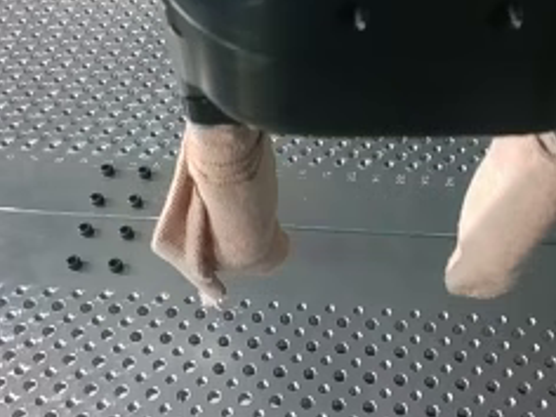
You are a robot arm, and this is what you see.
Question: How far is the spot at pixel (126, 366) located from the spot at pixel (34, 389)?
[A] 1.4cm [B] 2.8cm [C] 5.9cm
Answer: [C] 5.9cm

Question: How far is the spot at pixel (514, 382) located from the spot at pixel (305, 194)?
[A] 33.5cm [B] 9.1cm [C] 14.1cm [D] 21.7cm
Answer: [D] 21.7cm

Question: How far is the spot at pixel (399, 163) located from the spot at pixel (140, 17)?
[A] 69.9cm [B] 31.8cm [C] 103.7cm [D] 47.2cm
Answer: [B] 31.8cm

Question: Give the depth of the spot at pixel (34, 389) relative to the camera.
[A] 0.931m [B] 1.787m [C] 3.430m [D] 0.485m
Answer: [D] 0.485m

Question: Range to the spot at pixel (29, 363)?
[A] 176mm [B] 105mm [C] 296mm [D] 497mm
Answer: [D] 497mm

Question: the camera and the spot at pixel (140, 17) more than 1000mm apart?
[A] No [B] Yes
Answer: [A] No

